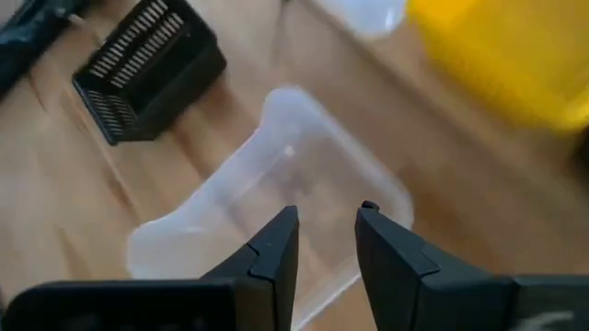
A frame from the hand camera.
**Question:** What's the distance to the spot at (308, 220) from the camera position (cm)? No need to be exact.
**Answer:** 28 centimeters.

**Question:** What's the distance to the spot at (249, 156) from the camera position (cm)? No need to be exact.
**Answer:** 31 centimeters.

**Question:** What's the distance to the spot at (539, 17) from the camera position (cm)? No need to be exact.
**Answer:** 25 centimeters.

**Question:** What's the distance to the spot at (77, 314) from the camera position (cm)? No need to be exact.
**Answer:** 3 centimeters.

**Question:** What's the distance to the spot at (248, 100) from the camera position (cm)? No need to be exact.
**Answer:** 32 centimeters.

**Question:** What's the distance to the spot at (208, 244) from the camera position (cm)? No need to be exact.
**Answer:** 31 centimeters.

